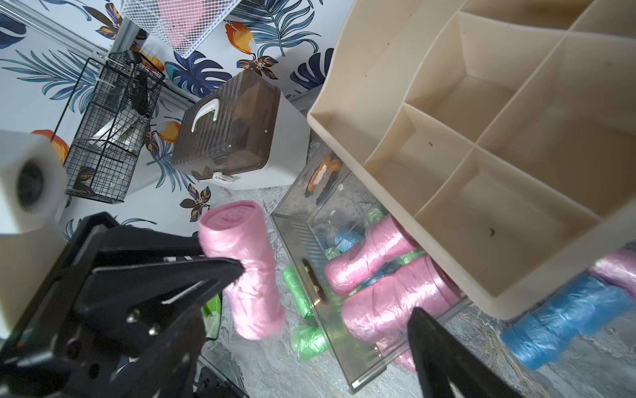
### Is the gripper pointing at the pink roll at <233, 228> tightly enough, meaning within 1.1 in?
no

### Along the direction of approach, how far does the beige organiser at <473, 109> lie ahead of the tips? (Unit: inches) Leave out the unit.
3.9

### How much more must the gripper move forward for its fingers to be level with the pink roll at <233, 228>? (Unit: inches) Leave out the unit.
2.5

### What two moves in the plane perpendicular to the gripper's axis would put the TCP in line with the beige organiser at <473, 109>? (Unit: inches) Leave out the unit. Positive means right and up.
4.4, 2.7

